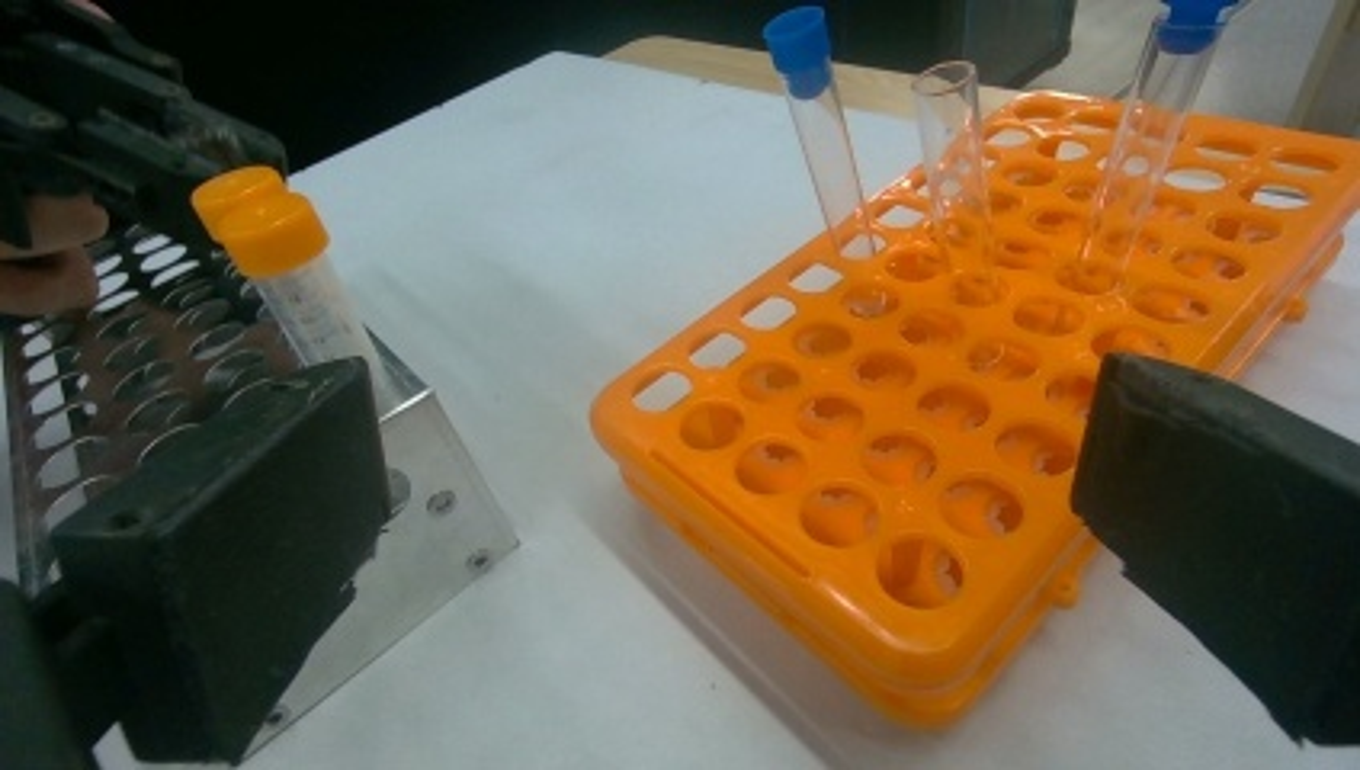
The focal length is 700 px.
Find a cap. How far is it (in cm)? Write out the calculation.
Pixel: (277, 239)
Endpoints: (231, 255), (314, 213)
Apparent size = sqrt((314 - 231)^2 + (255 - 213)^2) = 93 px
Physical size ≈ 2.0 cm
Distance from the camera = focal length * physical size / apparent size = 700 * 2.0 / 93 = 15.1 cm
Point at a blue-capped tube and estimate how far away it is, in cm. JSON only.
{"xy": [1111, 232], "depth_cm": 19.8}
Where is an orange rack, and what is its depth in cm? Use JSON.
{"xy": [841, 431], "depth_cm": 18.7}
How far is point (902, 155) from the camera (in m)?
0.379
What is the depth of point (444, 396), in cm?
30.4
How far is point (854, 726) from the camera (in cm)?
17.5
